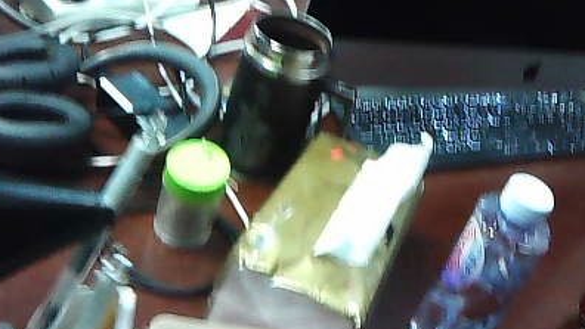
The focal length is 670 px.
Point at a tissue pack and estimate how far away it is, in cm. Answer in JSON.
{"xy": [324, 233], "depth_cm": 49.0}
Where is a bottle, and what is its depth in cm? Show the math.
Position in the image: (480, 276)
Edge pixels: (447, 258), (513, 295)
Size in pixels = sqrt((513 - 447)^2 + (295 - 258)^2) = 76 px
Real size ≈ 5.3 cm
Distance from the camera = focal length * real size / size in pixels = 670 * 5.3 / 76 = 46.7 cm
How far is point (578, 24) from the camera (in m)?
0.802
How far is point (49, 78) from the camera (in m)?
0.621
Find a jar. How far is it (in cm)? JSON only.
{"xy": [189, 194], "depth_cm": 52.4}
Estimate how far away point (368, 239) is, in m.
0.470
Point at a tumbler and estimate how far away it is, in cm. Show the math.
Position in the image: (275, 93)
Edge pixels: (253, 174), (298, 14)
Size in pixels = sqrt((298 - 253)^2 + (174 - 14)^2) = 166 px
Real size ≈ 16.2 cm
Distance from the camera = focal length * real size / size in pixels = 670 * 16.2 / 166 = 65.4 cm
